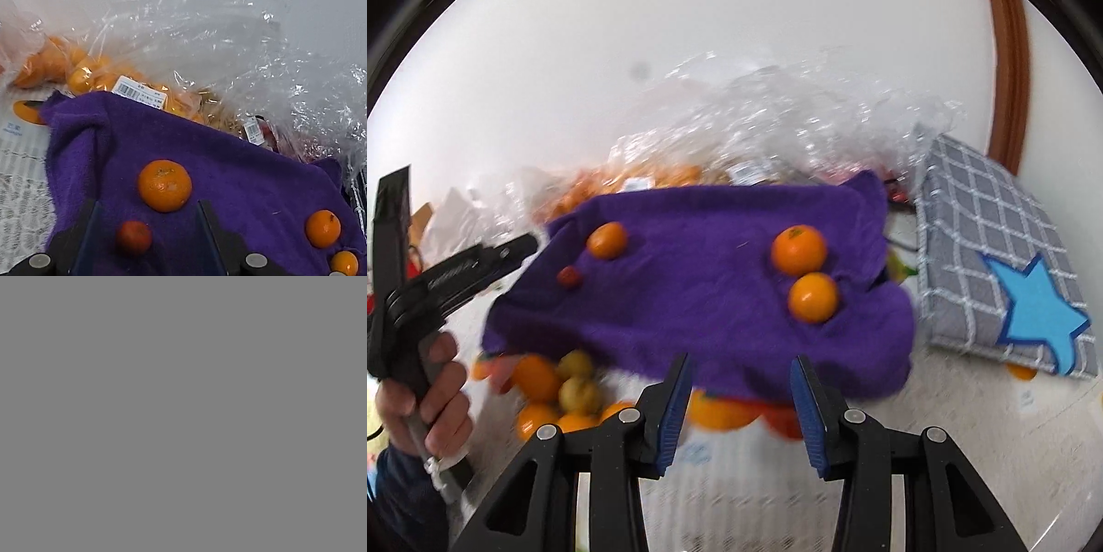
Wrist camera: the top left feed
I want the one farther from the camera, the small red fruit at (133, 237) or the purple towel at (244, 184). The purple towel
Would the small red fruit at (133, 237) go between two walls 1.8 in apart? Yes
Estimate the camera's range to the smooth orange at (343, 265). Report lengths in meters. About 0.213 m
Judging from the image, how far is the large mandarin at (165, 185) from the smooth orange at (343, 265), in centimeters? About 20.8 cm
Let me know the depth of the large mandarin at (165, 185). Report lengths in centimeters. About 20.5 cm
